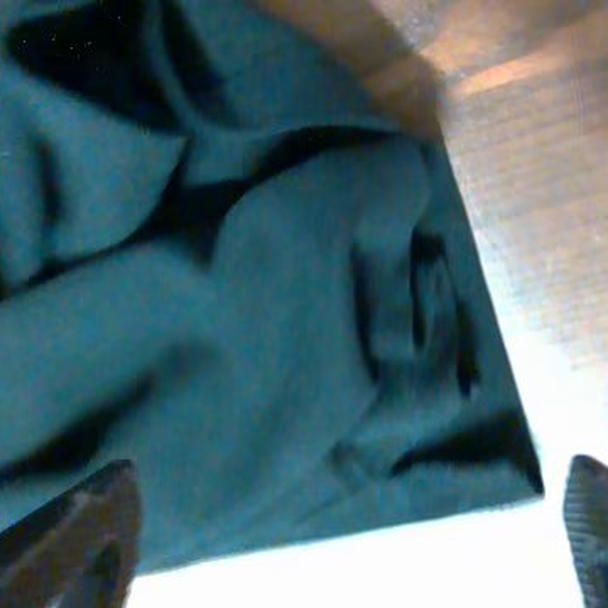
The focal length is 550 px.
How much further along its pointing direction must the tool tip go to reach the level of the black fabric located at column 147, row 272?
about 95 mm
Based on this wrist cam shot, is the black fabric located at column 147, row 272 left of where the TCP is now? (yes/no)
yes
